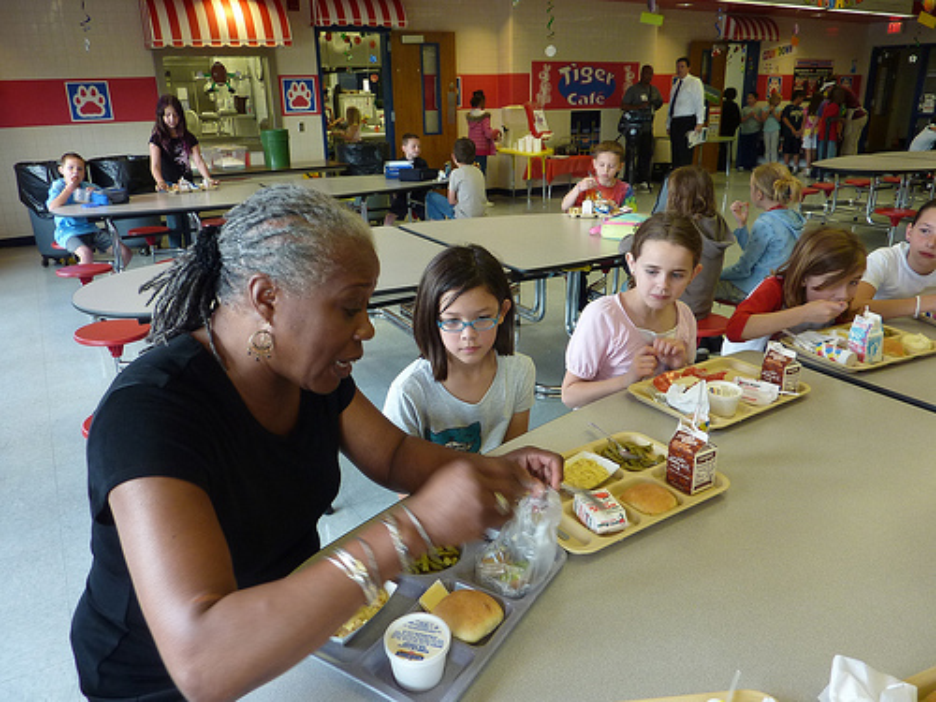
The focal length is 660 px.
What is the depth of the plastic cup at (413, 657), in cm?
96.6
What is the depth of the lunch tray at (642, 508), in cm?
135.0
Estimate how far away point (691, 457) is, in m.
1.388
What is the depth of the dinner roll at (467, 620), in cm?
104.7
